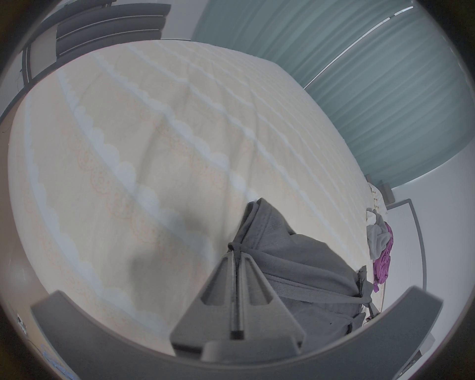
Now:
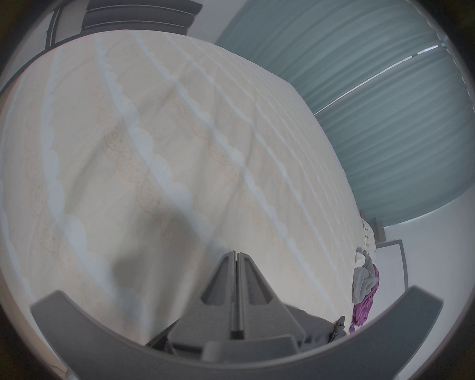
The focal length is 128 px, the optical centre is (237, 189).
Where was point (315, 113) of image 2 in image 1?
[305, 86]
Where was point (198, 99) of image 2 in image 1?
[208, 93]
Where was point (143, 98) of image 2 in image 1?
[169, 98]
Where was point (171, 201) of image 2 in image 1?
[215, 165]
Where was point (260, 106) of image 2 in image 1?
[255, 91]
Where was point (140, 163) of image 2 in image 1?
[187, 143]
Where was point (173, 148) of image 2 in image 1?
[205, 131]
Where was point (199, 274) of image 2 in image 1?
[243, 213]
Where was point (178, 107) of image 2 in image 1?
[197, 102]
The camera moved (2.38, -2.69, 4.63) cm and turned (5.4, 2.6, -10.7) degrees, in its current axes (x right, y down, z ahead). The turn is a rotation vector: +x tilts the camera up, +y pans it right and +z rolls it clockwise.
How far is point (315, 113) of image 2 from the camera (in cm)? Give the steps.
In image 1: (305, 86)
Lens distortion: too large to triangulate
Depth by eye ≈ 109.7 cm
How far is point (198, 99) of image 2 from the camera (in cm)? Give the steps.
In image 1: (208, 93)
Lens distortion: too large to triangulate
Depth by eye ≈ 14.2 cm
